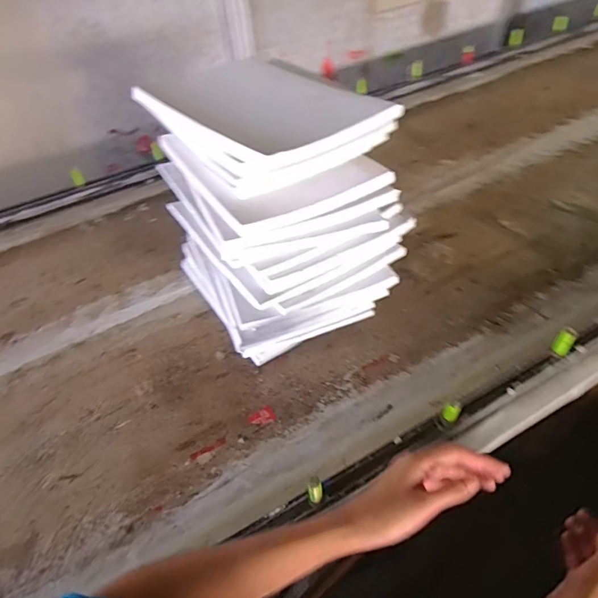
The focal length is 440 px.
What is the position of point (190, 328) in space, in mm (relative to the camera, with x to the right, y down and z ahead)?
(-176, 47, 719)

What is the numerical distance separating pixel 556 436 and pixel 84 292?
48.03 inches

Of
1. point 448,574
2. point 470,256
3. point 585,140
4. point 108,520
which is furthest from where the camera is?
point 448,574

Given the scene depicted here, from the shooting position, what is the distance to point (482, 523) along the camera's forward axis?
1177 millimetres

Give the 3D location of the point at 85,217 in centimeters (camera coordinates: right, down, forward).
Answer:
(-45.5, -17.4, 94.7)

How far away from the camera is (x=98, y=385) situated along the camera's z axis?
0.656 m

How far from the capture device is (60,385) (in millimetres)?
662

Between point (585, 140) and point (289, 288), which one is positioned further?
point (585, 140)

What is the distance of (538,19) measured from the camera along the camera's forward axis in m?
1.672

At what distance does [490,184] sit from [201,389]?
0.712 metres

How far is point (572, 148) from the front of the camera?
0.986 m

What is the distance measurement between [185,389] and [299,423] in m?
0.178

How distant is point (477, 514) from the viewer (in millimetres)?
1187

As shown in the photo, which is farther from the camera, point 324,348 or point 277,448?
point 324,348

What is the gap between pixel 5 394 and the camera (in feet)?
2.166

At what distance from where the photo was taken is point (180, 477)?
1.819ft

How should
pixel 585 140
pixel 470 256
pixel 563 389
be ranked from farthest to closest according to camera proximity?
pixel 585 140 > pixel 470 256 > pixel 563 389

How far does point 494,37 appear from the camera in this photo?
1.687m

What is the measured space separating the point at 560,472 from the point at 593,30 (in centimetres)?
134.1

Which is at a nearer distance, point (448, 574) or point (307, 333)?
point (307, 333)

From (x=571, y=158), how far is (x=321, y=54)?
0.843 meters

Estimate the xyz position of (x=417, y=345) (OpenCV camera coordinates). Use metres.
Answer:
(0.176, 0.070, 0.658)

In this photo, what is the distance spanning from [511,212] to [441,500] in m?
0.664
